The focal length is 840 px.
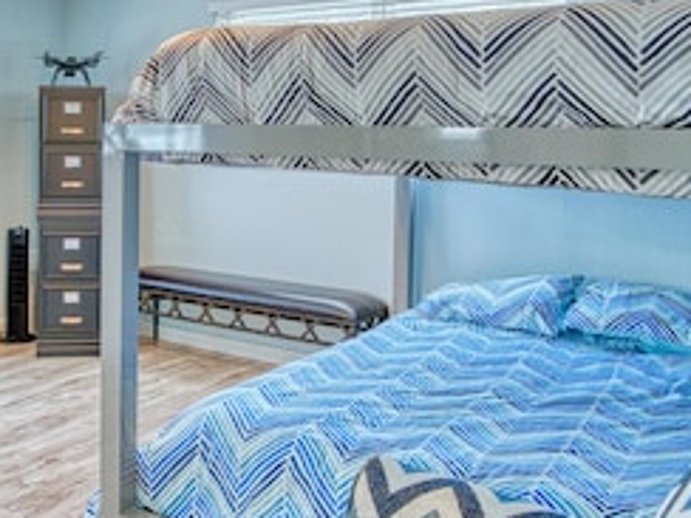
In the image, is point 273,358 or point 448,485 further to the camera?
point 273,358

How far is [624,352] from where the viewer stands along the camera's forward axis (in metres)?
3.62

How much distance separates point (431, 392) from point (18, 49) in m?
3.66

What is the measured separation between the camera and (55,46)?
17.6ft

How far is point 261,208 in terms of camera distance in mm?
5005

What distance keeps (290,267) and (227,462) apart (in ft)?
8.39

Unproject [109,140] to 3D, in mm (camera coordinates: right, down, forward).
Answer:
(-693, -346, 2377)

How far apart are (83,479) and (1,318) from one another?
7.69 ft

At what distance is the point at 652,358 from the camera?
3532 millimetres

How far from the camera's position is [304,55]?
2048 millimetres

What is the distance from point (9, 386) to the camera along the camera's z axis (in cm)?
423

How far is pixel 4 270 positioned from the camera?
516 cm

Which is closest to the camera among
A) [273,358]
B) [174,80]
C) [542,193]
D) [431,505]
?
[431,505]

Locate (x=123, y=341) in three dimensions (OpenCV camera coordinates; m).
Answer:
(-0.68, 0.25, 2.56)

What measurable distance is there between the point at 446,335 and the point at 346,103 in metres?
1.81

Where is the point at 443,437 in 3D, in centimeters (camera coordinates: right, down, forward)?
(23, 46, 248)

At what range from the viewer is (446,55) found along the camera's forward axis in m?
1.90

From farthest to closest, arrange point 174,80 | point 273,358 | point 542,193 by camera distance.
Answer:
point 273,358, point 542,193, point 174,80

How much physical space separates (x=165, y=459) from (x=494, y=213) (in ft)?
7.60

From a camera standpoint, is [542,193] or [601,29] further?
[542,193]

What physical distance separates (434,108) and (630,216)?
2.37 meters

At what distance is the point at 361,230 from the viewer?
4.71 meters
